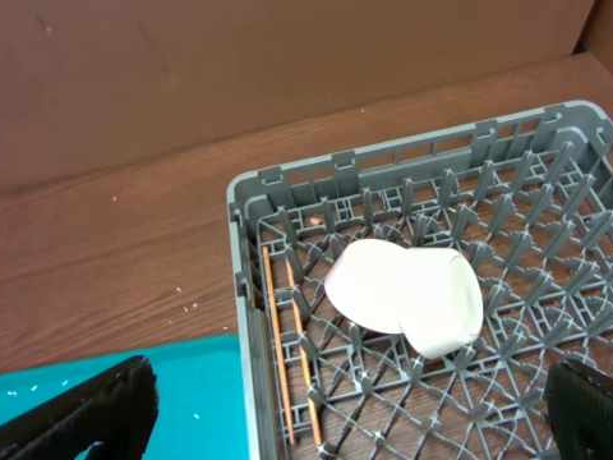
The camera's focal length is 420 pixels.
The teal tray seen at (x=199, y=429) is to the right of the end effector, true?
no
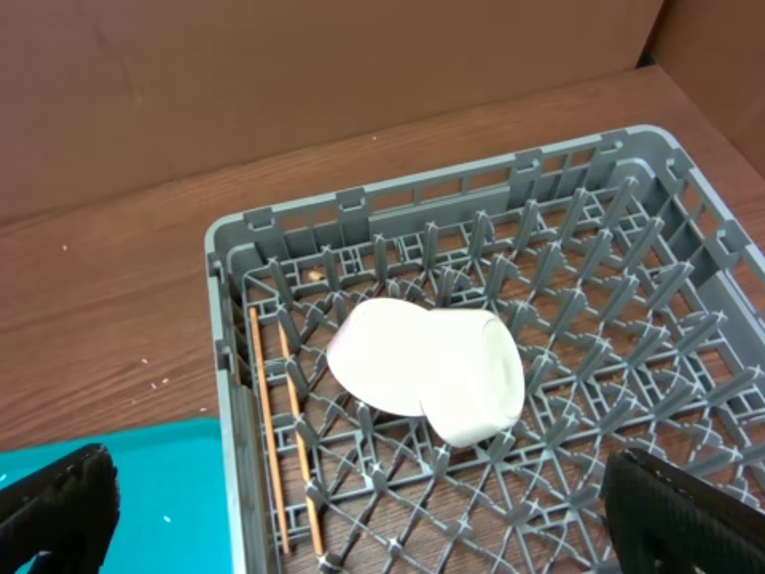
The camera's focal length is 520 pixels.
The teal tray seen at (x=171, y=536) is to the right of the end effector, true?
no
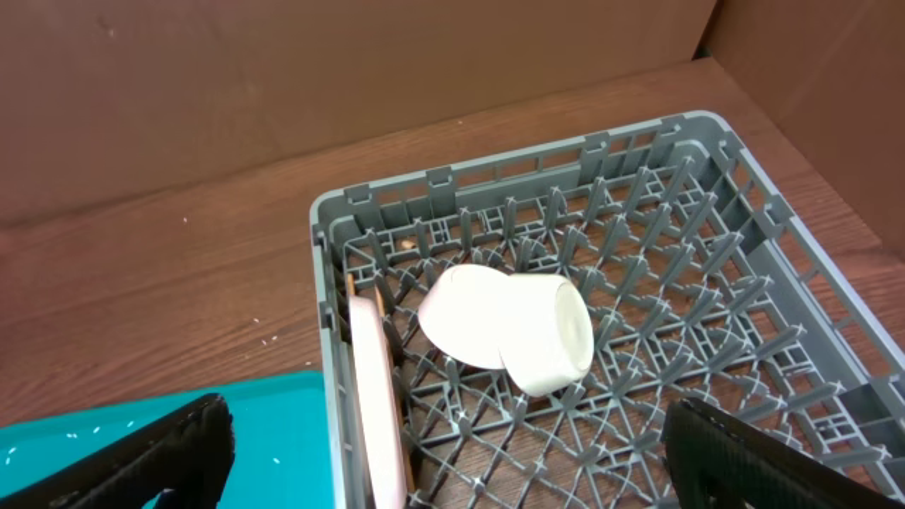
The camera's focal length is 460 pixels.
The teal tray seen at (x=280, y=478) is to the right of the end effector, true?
no
